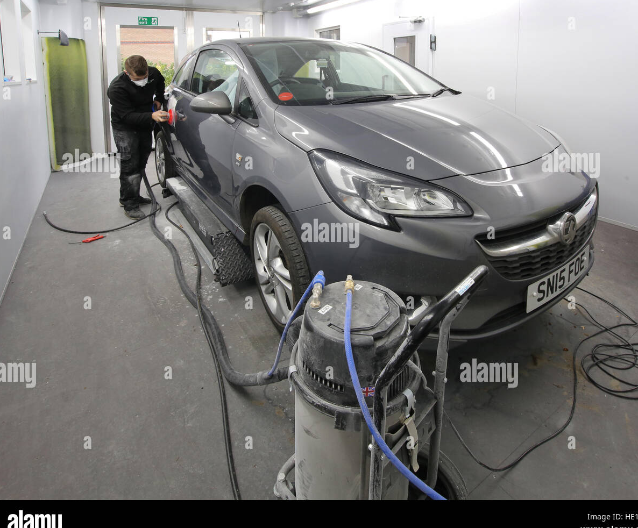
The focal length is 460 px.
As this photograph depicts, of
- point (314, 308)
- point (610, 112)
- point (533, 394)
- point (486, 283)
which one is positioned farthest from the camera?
point (610, 112)

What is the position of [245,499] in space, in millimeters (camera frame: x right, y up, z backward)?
(-237, -758, -1505)

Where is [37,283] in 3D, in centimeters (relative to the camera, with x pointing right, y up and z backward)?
(-184, -12, -308)

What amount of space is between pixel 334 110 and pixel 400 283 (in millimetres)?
978

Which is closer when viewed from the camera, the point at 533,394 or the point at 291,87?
the point at 533,394

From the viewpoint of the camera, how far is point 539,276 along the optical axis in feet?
5.70

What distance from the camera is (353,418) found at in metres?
1.08

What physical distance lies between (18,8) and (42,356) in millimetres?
4253

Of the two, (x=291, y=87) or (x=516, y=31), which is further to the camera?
(x=516, y=31)

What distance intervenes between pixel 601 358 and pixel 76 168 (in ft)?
23.4

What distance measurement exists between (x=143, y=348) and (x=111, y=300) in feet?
2.13

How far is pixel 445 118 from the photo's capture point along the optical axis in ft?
7.04

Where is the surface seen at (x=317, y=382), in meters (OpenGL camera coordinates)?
(0.00, -0.29, -1.15)

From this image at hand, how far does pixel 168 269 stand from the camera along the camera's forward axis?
10.6 ft

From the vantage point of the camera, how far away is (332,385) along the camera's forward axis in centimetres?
112

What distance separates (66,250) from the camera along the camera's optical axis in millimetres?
3610

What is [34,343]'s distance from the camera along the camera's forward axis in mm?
2405

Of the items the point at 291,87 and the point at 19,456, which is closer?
the point at 19,456

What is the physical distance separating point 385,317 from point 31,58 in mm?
6774

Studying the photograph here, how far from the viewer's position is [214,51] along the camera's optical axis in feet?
10.3

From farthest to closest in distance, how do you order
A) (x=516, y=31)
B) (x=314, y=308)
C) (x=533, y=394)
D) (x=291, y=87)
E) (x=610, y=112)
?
(x=516, y=31), (x=610, y=112), (x=291, y=87), (x=533, y=394), (x=314, y=308)

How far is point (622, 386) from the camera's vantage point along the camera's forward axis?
1.99 metres

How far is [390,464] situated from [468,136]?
1412 millimetres
